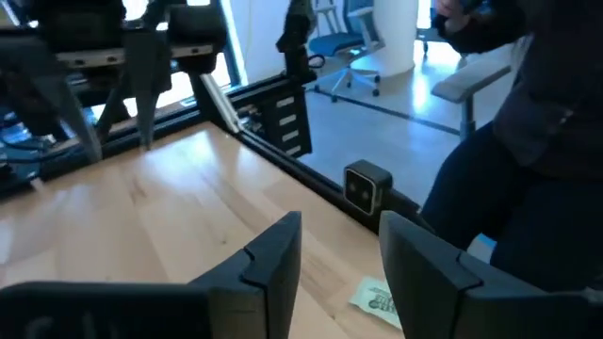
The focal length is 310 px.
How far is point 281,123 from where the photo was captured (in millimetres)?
742

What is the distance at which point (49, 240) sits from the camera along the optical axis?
37.1cm

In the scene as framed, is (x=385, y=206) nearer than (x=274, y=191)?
Yes

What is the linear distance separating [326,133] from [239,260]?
2.431 metres

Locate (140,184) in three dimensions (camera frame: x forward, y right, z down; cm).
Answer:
(45.6, -24.6, 1.7)

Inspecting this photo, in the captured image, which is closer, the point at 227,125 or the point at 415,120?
the point at 227,125

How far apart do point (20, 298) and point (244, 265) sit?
3.7 cm

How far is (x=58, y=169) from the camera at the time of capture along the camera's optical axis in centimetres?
50.9

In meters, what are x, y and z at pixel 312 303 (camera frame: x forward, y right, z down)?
(0.257, 0.007, 0.111)

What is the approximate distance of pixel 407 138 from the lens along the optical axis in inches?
88.30

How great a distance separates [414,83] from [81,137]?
338.0 cm

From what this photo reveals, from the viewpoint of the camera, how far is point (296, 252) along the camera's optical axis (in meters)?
0.090

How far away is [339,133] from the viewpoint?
2.442 m

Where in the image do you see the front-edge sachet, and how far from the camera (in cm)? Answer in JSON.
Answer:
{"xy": [377, 299], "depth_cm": 25.1}

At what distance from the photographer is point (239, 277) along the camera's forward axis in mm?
61

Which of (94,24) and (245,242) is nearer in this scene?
(94,24)

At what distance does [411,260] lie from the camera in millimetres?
78

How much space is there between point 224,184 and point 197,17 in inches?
9.48
